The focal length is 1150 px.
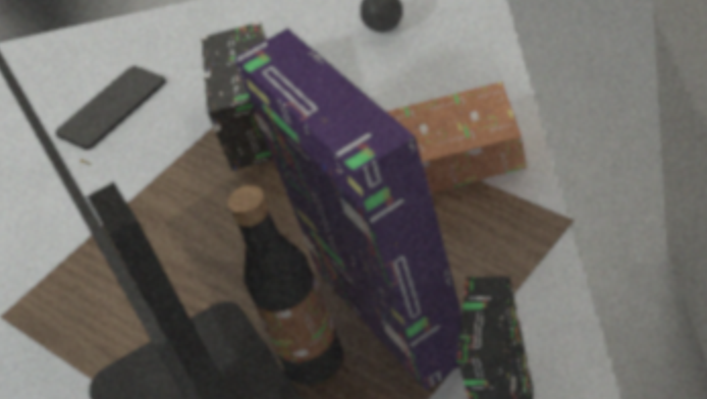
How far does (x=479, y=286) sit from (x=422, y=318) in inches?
3.83

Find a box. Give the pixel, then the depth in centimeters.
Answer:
(496, 371), 89.3 centimeters

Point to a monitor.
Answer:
[149,397]

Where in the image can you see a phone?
(111, 108)

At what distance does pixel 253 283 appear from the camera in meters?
1.018

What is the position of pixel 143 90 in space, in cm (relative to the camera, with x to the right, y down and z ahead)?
(-26.6, -13.9, 148.2)

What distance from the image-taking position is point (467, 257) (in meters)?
1.176

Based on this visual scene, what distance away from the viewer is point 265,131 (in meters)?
1.055

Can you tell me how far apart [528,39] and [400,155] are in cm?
177.1

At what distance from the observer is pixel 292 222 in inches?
49.94

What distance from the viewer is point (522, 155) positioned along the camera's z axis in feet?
4.030

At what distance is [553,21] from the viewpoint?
102.91 inches

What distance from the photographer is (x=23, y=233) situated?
1.359m

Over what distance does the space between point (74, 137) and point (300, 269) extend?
540 millimetres

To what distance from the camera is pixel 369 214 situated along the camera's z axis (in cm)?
90.4

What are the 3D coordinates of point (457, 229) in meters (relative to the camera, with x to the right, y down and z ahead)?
(0.110, 0.031, 1.206)
